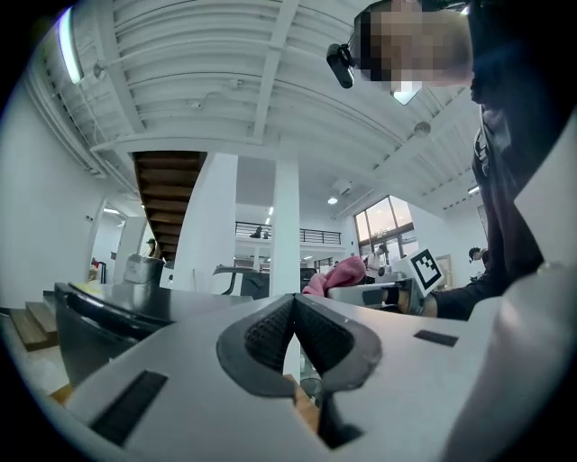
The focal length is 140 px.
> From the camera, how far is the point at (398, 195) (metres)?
2.30 m.
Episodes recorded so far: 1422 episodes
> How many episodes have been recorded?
1422 episodes
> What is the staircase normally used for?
Going between floors
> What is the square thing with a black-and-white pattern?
It is a fiducial marker tag.
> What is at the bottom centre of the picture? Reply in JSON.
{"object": "black gripper jaws"}
